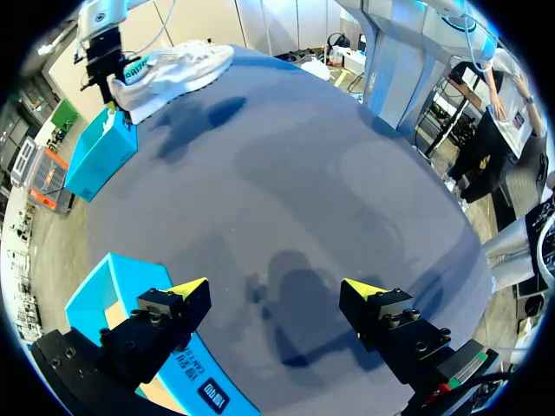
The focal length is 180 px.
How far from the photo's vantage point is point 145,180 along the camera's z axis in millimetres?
398

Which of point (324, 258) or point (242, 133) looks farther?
point (242, 133)

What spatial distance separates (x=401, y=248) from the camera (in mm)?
279

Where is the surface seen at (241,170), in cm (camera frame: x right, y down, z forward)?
(-7.2, -8.7, 37.0)

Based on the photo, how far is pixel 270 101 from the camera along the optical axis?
1.470 feet

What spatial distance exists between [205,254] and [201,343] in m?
0.172

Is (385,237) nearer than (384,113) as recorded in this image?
Yes

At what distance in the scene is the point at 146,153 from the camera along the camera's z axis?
438 mm

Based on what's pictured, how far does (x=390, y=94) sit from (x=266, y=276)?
0.807 m

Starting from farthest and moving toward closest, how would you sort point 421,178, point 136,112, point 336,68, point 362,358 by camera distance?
point 336,68 → point 421,178 → point 136,112 → point 362,358

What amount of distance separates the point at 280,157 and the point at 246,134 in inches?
4.38

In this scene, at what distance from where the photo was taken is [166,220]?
34.7 cm

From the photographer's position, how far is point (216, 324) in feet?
0.871

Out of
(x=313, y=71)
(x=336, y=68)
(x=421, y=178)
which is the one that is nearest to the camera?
(x=421, y=178)

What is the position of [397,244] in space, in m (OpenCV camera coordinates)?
(0.226, 0.061, 0.283)

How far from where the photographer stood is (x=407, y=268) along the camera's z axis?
26.5 centimetres

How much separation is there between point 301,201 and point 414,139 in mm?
1459

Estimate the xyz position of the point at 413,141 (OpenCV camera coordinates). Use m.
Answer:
(1.034, -0.532, 1.020)

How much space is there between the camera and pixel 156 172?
401 mm

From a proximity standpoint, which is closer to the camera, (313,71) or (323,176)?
(323,176)

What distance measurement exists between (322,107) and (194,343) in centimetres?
60.2

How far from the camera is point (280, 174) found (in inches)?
14.04

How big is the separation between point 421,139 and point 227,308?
1.899 m
